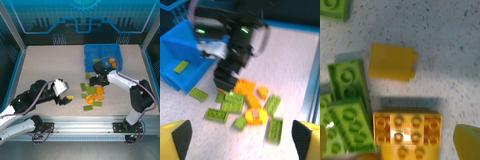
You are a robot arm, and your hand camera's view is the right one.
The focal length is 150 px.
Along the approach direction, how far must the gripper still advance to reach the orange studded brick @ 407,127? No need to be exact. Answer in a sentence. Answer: The forward offset of the orange studded brick @ 407,127 from the gripper's fingertips along the tool axis is 3 centimeters.
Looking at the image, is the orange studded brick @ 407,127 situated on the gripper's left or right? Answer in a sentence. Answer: In the photo, the orange studded brick @ 407,127 is found to the right of the gripper.
